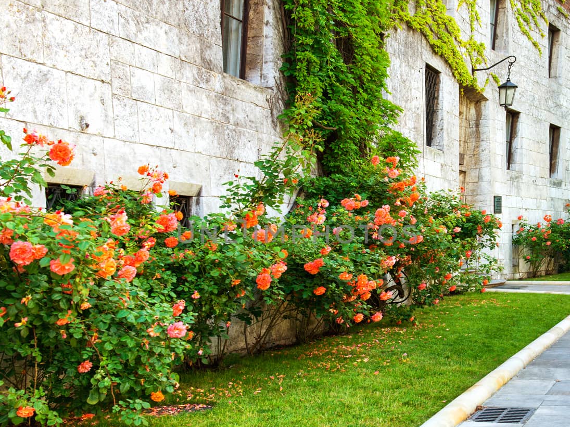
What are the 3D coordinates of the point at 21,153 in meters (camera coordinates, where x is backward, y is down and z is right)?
(-4.73, -0.41, -1.82)

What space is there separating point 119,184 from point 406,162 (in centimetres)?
558

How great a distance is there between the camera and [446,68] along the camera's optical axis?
539 inches

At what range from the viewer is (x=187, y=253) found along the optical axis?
19.0 ft

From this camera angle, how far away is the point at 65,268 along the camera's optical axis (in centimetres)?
373

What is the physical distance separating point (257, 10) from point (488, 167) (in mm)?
8818

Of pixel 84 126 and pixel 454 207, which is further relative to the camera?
pixel 454 207

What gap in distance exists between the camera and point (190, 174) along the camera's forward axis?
7.10 m

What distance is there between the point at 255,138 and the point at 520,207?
10.9 meters

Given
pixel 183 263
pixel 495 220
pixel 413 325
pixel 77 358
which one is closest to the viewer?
pixel 77 358

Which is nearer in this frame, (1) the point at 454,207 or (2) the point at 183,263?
(2) the point at 183,263

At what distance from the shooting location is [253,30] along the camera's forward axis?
334 inches

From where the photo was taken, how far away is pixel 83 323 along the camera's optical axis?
4.22m

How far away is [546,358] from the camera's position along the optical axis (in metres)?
7.37

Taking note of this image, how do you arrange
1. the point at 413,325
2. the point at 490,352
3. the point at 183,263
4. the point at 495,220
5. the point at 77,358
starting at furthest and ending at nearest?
the point at 495,220 → the point at 413,325 → the point at 490,352 → the point at 183,263 → the point at 77,358

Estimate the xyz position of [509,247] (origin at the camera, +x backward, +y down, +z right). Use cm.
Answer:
(-1668, 85, 553)

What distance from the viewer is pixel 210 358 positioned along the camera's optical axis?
683cm

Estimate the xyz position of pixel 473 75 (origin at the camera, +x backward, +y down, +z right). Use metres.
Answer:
(-14.81, -3.00, 4.10)

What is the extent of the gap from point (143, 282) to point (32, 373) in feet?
3.19

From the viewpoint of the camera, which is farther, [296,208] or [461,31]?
[461,31]

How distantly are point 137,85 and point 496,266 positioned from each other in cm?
1123

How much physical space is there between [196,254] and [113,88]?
1.74 m

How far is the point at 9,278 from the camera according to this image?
399 cm
